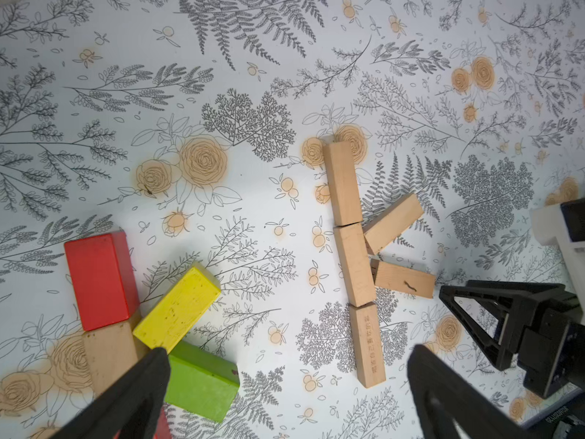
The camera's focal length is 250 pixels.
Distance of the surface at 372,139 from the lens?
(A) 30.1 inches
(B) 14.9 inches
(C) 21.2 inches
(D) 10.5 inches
D
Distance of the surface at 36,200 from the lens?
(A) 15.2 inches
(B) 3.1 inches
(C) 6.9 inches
C
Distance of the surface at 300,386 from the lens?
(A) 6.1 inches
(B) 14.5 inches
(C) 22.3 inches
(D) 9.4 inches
D
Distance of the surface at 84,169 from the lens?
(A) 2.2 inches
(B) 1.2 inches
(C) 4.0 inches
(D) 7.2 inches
D
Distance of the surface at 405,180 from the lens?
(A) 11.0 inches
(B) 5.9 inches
A
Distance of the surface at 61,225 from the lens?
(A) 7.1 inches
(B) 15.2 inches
A
